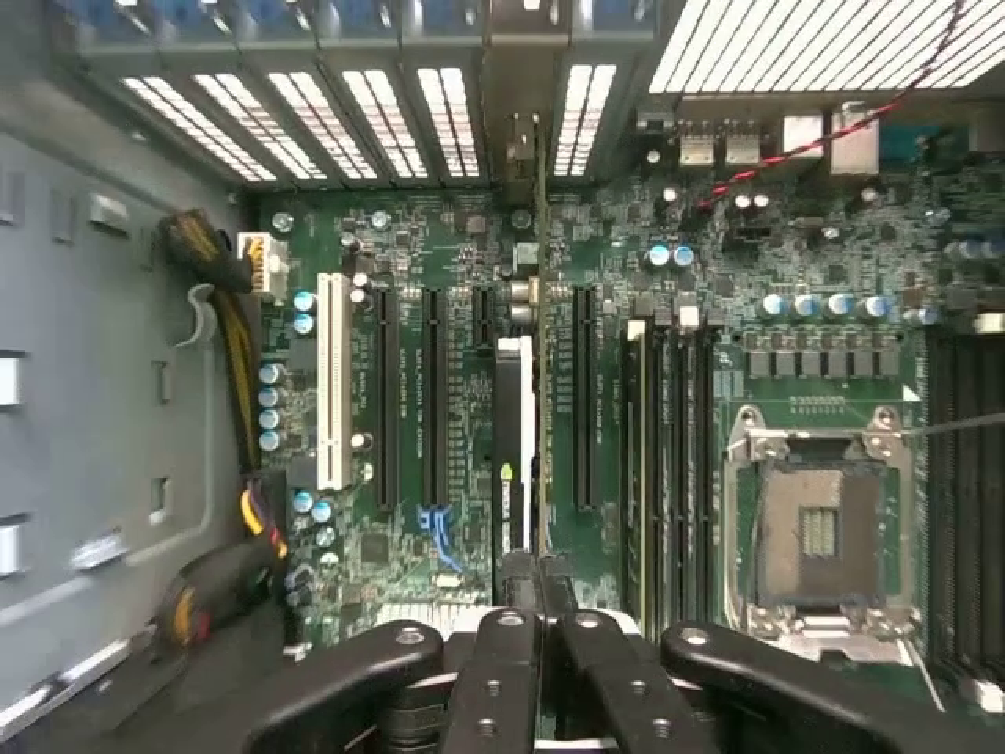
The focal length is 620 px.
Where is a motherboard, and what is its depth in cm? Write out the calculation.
Pixel: (665, 385)
Endpoints: (263, 411), (979, 411)
Size in the image = 979 - 263 = 716 px
Physical size ≈ 29.1 cm
Depth = focal length * physical size / size in the image = 620 * 29.1 / 716 = 25.2 cm
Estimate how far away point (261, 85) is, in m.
0.170
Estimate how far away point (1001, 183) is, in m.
0.251
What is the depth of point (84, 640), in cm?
16.5
